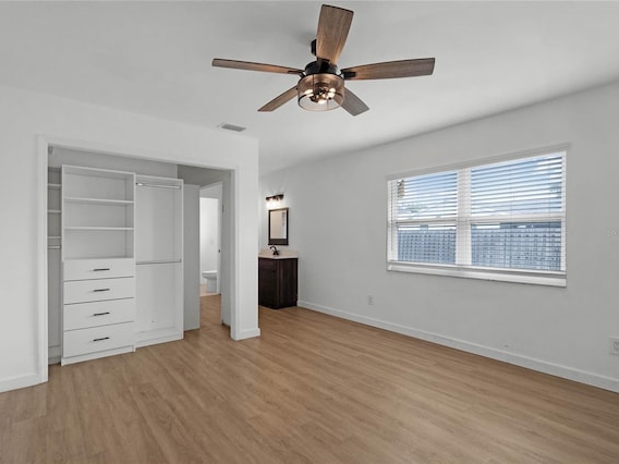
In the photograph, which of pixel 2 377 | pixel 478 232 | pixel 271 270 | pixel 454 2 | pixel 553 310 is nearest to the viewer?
pixel 454 2

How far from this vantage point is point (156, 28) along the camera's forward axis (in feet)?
7.04

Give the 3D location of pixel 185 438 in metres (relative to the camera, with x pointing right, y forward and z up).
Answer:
(-0.78, 2.21, -1.29)

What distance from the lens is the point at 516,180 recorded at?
3.67 meters

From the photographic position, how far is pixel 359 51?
2.46 meters

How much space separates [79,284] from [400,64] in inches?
137

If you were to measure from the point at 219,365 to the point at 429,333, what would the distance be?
2471mm

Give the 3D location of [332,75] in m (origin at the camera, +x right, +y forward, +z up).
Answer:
(0.14, 2.18, 0.95)

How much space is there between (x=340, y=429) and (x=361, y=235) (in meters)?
3.18

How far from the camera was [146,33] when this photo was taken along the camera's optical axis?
2.18m

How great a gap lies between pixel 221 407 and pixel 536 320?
9.68 ft

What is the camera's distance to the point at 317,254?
5953mm

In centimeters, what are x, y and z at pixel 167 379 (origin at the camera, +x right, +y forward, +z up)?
(-124, 309, -129)

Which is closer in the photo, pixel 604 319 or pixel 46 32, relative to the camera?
pixel 46 32

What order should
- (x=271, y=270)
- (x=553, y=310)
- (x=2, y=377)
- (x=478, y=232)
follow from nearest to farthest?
1. (x=2, y=377)
2. (x=553, y=310)
3. (x=478, y=232)
4. (x=271, y=270)

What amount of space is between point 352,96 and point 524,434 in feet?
8.10

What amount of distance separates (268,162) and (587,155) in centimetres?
426

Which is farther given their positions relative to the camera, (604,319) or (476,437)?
(604,319)

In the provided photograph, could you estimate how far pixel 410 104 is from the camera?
11.2ft

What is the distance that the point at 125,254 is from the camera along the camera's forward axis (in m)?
4.02

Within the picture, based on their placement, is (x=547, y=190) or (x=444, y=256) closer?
(x=547, y=190)

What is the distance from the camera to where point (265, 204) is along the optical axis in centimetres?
717

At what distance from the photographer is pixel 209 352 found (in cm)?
381
